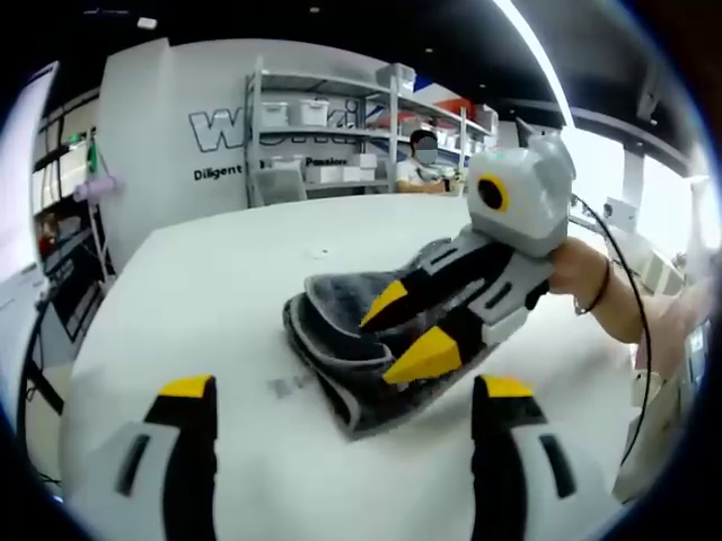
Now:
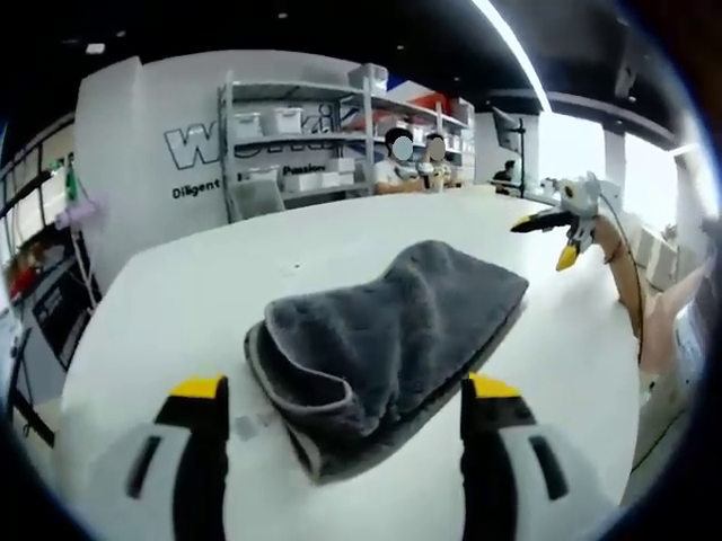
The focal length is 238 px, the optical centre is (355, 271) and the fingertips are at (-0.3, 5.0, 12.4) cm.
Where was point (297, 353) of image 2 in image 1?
[337, 320]
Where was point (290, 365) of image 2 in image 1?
[332, 329]
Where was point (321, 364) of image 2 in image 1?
[359, 331]
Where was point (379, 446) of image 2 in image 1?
[406, 407]
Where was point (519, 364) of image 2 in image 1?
[529, 357]
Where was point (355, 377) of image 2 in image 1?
[392, 342]
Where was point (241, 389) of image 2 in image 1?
[277, 355]
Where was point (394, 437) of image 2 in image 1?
[418, 400]
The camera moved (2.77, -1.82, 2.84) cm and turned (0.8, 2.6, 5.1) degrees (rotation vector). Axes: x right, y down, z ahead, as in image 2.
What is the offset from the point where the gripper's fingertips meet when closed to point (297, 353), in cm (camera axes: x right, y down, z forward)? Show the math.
Match in image 1: (337, 320)
Lens distortion: too large to triangulate
Depth ≈ 19.6 cm
Right of the camera ≈ -5.1 cm
Down from the camera ≈ 7.2 cm
Offset = (right, down, depth) − fingertips = (-5.1, 7.2, 19.6) − (-0.3, 5.0, 12.4) = (-4.8, 2.2, 7.2) cm
Between the fingers? no
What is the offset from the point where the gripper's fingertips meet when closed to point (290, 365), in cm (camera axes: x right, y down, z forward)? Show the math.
Match in image 1: (332, 329)
Lens distortion: too large to triangulate
Depth ≈ 17.1 cm
Right of the camera ≈ -5.1 cm
Down from the camera ≈ 7.4 cm
Offset = (right, down, depth) − fingertips = (-5.1, 7.4, 17.1) − (-0.3, 5.0, 12.4) = (-4.8, 2.4, 4.7) cm
Between the fingers? no
